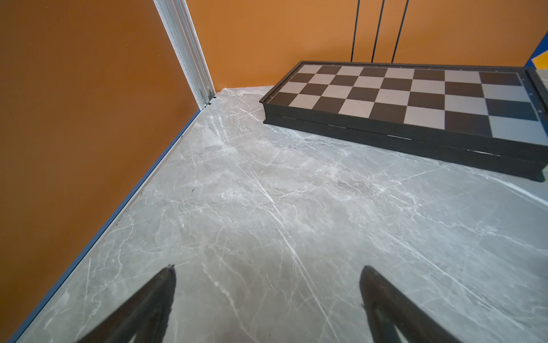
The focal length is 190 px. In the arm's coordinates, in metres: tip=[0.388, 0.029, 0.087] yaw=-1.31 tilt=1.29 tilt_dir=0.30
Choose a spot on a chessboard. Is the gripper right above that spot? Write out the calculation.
Chessboard: at (469, 109)
Going straight down, the gripper lands at: (281, 315)
Offset right in the picture: about 0.218 m
Offset up in the picture: about 0.159 m
Picture right, in the arm's axes = (cos(yaw), sin(yaw)) = (cos(-1.31), sin(-1.31)) = (0.258, -0.966)
Picture up, in the arm's axes = (-sin(yaw), cos(yaw)) = (0.966, 0.258)
Move = offset right * picture right + offset up * picture up = 0.218 * (0.258, -0.966) + 0.159 * (0.966, 0.258) = (0.210, -0.170) m
Goal = tip + move = (0.388, 0.029) + (0.210, -0.170) = (0.598, -0.141) m
Length of the move = sqrt(0.210^2 + (-0.170)^2) = 0.270 m
Lined up (within 0.02 m)? 0.270 >= 0.02, so no
